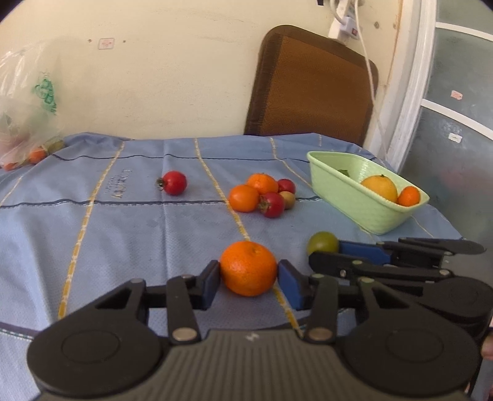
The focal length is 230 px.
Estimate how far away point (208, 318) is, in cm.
13.6
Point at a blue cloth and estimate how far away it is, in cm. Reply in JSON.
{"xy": [141, 231], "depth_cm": 19.2}
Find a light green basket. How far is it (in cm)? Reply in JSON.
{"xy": [375, 213], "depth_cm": 24.5}
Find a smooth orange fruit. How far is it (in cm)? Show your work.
Location: (249, 266)
Edge pixels: (248, 241), (248, 296)
Apparent size = 296 - 241 = 55 px
Physical size ≈ 3.6 cm
Depth = focal length · physical size / apparent size = 230 · 3.6 / 55 = 15.1 cm
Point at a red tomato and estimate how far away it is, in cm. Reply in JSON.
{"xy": [173, 181], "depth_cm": 24.5}
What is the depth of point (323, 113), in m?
0.523
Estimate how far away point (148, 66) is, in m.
0.349
